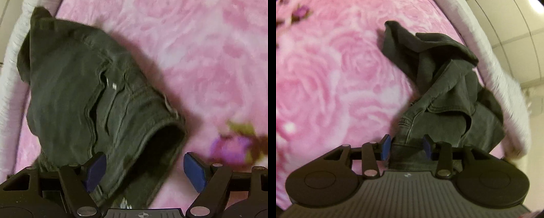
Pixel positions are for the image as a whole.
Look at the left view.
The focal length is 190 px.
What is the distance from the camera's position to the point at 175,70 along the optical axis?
16.6cm

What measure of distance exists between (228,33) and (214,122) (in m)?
0.072

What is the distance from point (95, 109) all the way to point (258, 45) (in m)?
0.178

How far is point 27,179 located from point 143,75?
128 millimetres

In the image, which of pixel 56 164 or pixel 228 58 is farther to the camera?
pixel 56 164

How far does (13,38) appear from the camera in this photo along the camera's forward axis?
58.7 centimetres

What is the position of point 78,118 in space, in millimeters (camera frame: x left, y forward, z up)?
(71, 238, -12)

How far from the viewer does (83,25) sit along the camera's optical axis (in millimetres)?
237

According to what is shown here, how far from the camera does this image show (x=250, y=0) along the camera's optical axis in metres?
0.116

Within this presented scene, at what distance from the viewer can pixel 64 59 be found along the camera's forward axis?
253mm

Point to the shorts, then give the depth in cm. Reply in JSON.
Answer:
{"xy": [81, 91], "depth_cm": 23.1}

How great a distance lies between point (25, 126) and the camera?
1.828 ft

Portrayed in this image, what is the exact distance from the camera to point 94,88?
21.6 cm

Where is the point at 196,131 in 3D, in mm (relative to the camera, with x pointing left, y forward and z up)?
(-49, 145, -18)

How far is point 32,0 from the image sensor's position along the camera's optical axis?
1.653 feet

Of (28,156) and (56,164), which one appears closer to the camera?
(56,164)

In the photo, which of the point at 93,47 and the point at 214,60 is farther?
the point at 93,47

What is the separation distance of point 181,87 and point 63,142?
0.191 metres
